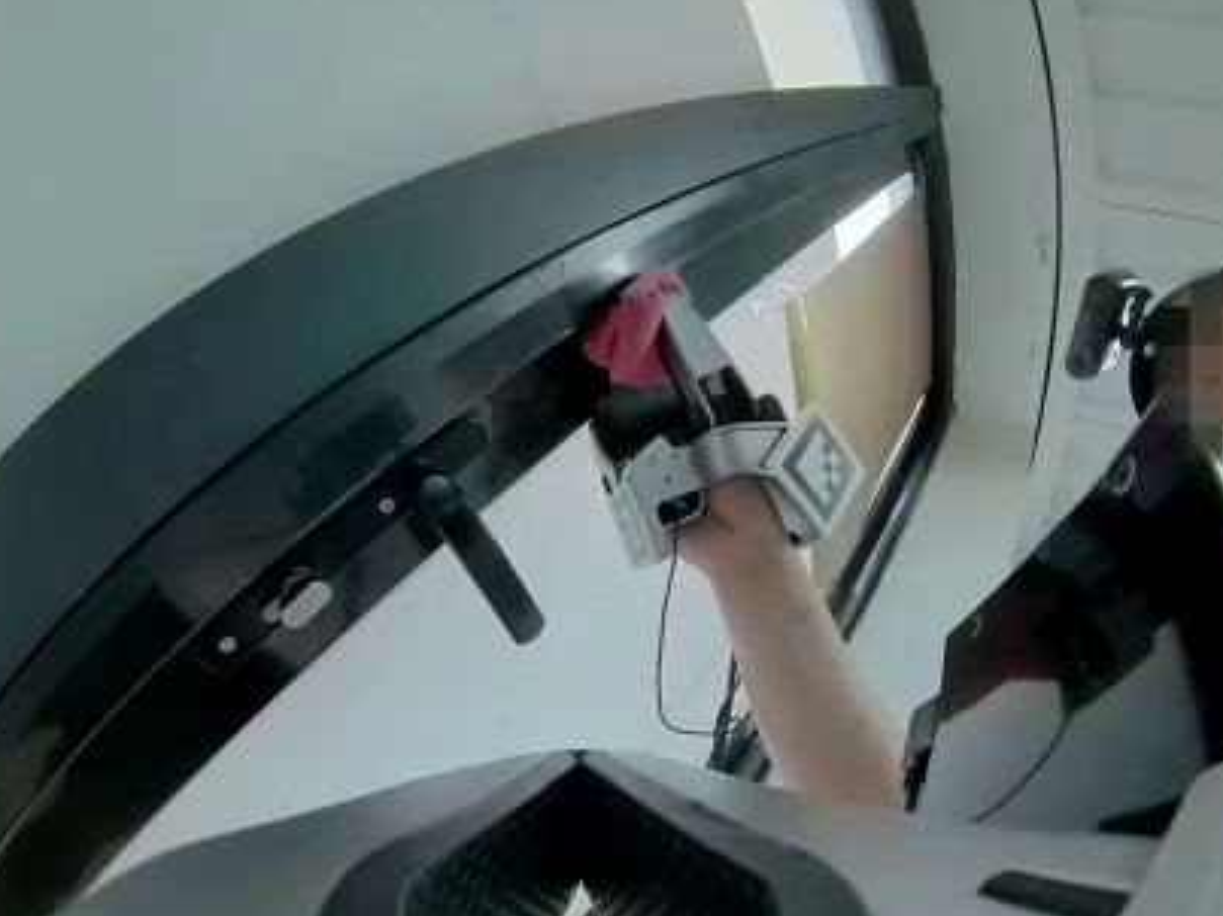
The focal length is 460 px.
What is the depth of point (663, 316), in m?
0.280
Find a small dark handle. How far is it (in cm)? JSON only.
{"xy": [444, 508], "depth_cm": 23.6}
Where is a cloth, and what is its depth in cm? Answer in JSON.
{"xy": [620, 341], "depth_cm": 28.2}
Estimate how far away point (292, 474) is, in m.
0.188
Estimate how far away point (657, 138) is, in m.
0.265
